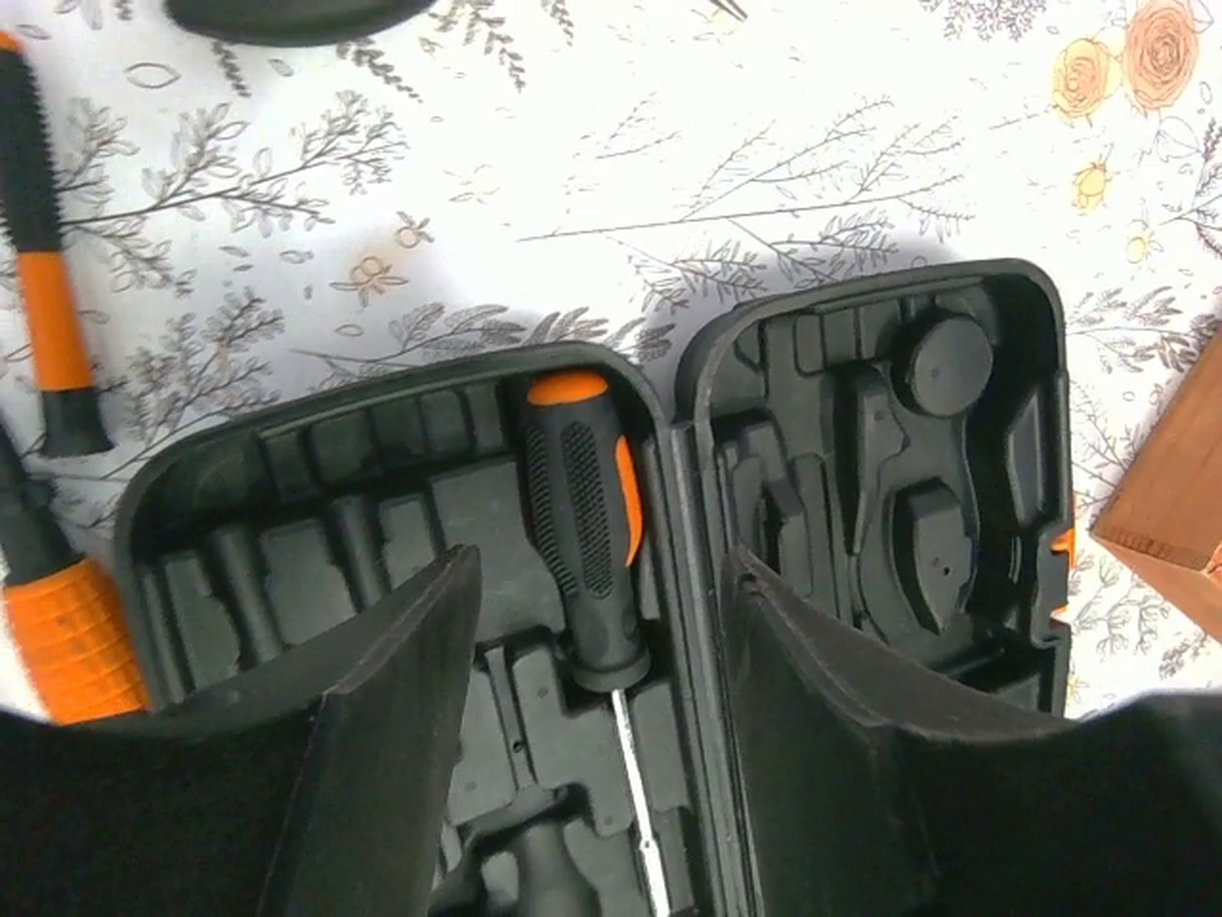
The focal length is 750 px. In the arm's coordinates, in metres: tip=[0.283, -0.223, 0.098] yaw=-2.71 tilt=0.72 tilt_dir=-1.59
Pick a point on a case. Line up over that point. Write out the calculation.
Case: at (867, 430)
Where the gripper would land: (517, 481)
Gap right in the image ≈ 0.117 m
Gap up in the image ≈ 0.008 m
Image right, in the arm's axes = (cos(yaw), sin(yaw)) = (cos(-2.71), sin(-2.71)) = (-0.908, -0.418)
Image up, in the arm's axes = (-sin(yaw), cos(yaw)) = (0.418, -0.908)
Move = gap right · image right + gap up · image up = 0.117 · (-0.908, -0.418) + 0.008 · (0.418, -0.908) = (-0.103, -0.056) m
Goal = tip + move = (0.283, -0.223) + (-0.103, -0.056) = (0.180, -0.279) m
Distance to move = √((-0.103)² + (-0.056)²) = 0.117 m
Lined up before the move (within 0.02 m)? 0.117 ≥ 0.02, so no
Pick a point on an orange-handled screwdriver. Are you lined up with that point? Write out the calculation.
Orange-handled screwdriver: at (65, 612)
Where the gripper would land: (517, 481)
Gap right in the image ≈ -0.112 m
Gap up in the image ≈ -0.022 m
Image right, in the arm's axes = (cos(yaw), sin(yaw)) = (cos(-2.71), sin(-2.71)) = (-0.908, -0.418)
Image up, in the arm's axes = (-sin(yaw), cos(yaw)) = (0.418, -0.908)
Move = gap right · image right + gap up · image up = -0.112 · (-0.908, -0.418) + (-0.022) · (0.418, -0.908) = (0.093, 0.067) m
Goal = tip + move = (0.283, -0.223) + (0.093, 0.067) = (0.376, -0.156) m
Distance to move = √(0.093² + 0.067²) = 0.115 m
Lined up (within 0.02 m)? 0.115 ≥ 0.02, so no
